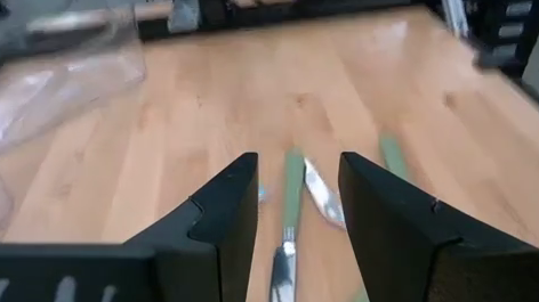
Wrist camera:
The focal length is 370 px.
The green-handled utensil near column 288, row 201 sits 23.5 cm from the gripper's fingertips.
